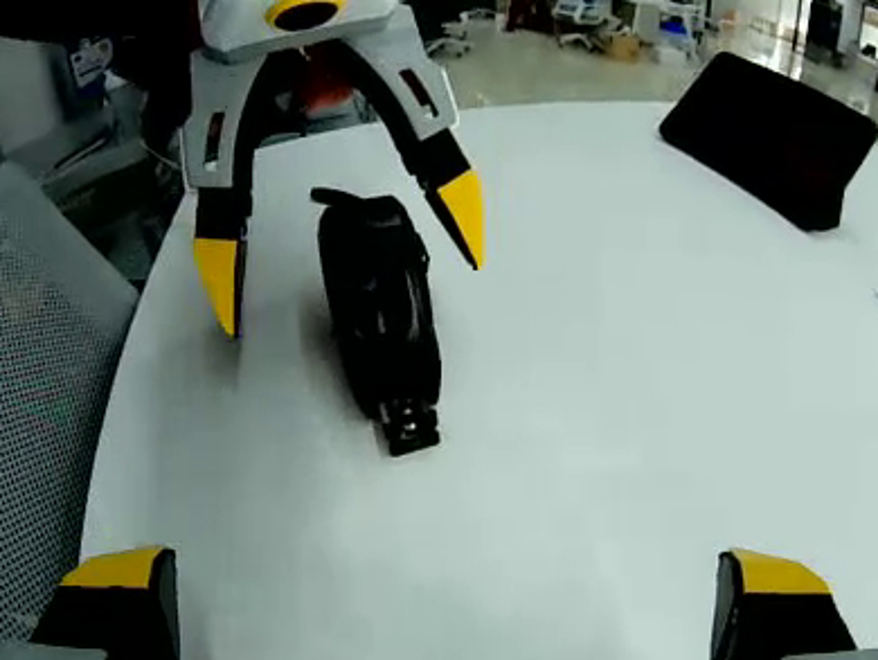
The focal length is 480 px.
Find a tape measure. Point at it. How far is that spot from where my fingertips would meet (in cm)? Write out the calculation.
Where the fingertips would meet: at (461, 536), depth ≈ 12.5 cm
Tape measure: at (379, 311), depth ≈ 20.5 cm
Ahead = object depth − fingertip depth = 20.5 − 12.5 = 8.0 cm
Right of the fingertips ≈ -3.3 cm
Down from the fingertips ≈ -6.4 cm
Total distance = √(ahead² + right² + down²) = √(8.0² + (-3.3)² + (-6.4)²) = 10.8 cm
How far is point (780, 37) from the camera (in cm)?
355.7
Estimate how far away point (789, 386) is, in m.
0.220
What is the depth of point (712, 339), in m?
0.252
